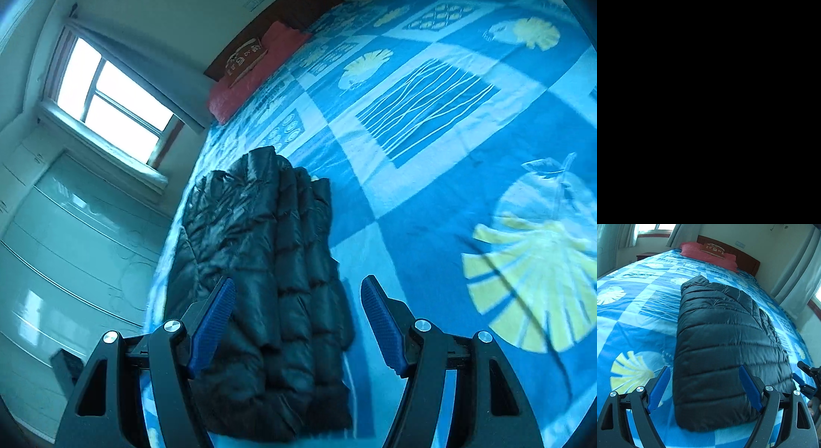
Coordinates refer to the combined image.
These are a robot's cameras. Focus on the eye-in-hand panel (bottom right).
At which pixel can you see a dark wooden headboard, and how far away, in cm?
(746,260), 140.9 cm

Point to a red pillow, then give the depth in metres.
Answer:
(708, 255), 1.092 metres

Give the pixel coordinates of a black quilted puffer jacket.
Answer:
(720,341)

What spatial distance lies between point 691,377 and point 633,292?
0.346 m

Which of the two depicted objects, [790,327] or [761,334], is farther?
[790,327]

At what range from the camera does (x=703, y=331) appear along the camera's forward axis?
0.557 feet

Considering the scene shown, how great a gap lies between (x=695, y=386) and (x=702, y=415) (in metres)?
0.040

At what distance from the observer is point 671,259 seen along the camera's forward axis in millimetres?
761

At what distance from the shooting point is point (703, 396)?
0.369 ft

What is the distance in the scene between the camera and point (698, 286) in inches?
10.89

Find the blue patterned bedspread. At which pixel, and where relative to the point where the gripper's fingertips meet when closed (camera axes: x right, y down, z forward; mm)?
[622,320], offset (-210, -81, 68)

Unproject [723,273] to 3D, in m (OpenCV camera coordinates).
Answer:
(0.132, -0.561, 0.836)

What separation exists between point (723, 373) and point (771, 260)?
186.6 cm

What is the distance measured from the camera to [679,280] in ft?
1.475

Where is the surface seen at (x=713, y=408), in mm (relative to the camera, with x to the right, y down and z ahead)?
(6, 83, 103)

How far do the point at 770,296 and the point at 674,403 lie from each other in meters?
1.358

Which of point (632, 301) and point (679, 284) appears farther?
point (679, 284)

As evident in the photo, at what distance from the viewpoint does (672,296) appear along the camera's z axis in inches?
13.27

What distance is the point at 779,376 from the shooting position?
139 mm

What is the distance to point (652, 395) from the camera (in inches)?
2.48
